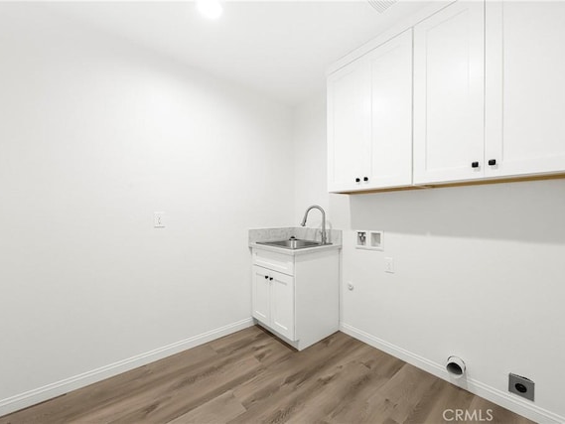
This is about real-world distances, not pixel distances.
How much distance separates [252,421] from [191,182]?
1.80 m

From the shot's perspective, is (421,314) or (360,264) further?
(360,264)

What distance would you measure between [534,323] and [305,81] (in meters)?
2.56

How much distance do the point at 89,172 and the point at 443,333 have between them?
9.17 feet

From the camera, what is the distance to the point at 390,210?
2.11 metres

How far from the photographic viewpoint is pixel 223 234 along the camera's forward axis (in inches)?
94.1

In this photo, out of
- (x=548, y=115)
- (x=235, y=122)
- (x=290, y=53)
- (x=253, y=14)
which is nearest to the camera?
(x=548, y=115)

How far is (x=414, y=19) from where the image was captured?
5.36ft

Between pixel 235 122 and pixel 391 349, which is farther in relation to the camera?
pixel 235 122

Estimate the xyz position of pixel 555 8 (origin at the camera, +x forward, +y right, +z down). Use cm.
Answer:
(118, 127, -95)

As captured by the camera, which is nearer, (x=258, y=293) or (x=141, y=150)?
(x=141, y=150)

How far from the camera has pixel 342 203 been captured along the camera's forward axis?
2.50 metres

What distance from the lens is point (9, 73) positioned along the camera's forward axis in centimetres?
140

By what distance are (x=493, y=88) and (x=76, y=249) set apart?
8.98ft

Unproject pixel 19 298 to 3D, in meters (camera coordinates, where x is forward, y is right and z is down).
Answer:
(1.43, -1.64, 0.54)

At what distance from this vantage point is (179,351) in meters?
2.07

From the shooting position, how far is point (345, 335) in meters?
2.40

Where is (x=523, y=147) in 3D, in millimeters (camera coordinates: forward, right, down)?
(1262, 1209, -325)

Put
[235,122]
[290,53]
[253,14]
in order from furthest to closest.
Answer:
[235,122] → [290,53] → [253,14]

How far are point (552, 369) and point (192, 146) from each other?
2.87 m

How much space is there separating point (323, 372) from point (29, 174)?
7.96 feet

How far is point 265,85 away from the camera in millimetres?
2559

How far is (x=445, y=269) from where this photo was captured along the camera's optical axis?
178 cm
